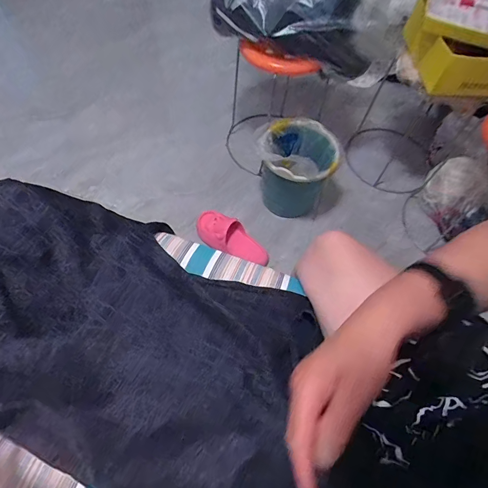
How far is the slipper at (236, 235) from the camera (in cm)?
117.4
